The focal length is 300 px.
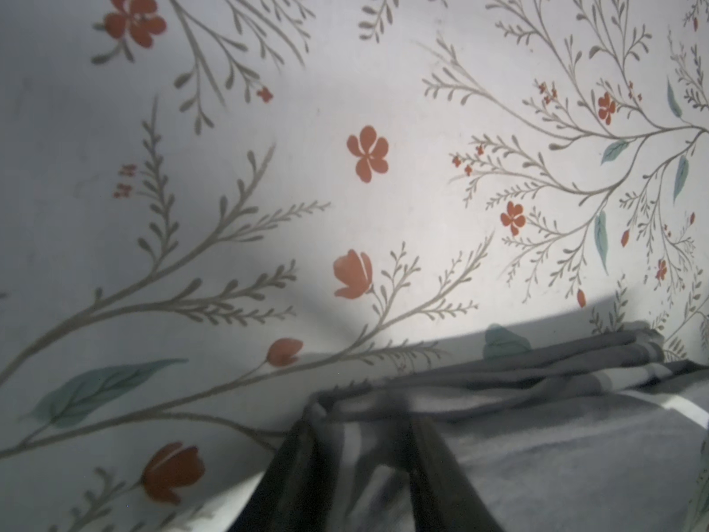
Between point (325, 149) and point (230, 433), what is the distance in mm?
87

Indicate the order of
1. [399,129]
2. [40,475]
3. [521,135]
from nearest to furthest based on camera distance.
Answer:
[40,475] → [399,129] → [521,135]

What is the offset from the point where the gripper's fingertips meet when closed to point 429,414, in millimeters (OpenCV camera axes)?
(27, 3, 18)

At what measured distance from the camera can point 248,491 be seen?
0.092m

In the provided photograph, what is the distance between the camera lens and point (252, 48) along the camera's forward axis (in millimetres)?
87

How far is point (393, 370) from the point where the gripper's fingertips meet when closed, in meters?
0.024

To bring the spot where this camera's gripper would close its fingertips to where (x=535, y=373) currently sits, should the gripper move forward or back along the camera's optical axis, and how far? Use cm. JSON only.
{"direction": "forward", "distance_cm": 4.1}

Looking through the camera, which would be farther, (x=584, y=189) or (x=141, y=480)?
(x=584, y=189)

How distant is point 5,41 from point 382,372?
0.420 ft

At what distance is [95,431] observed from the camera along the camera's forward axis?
0.251 ft

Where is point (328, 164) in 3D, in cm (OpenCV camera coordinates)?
(-0.8, -3.1, 9.7)

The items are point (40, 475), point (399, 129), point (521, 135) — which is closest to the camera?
point (40, 475)

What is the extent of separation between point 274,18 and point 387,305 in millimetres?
92

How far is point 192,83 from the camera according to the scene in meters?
0.082

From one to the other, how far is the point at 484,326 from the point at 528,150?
3.05 inches

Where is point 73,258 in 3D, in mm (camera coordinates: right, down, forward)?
(-68, -2, 73)

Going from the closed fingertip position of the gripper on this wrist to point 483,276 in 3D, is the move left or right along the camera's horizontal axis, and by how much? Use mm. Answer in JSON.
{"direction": "right", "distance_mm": 53}

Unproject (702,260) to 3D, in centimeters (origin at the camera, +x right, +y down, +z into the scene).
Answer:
(24.8, -0.3, 20.7)

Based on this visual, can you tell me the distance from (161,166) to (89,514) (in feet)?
0.281

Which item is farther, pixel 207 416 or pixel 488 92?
pixel 488 92

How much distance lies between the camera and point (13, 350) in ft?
0.229

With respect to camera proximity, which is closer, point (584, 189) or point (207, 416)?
point (207, 416)

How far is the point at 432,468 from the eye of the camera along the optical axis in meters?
0.071

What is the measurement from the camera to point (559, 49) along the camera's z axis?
13.9 centimetres

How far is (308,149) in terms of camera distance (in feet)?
0.310

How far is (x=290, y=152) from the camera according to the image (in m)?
0.092

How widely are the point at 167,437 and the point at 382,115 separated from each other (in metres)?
0.114
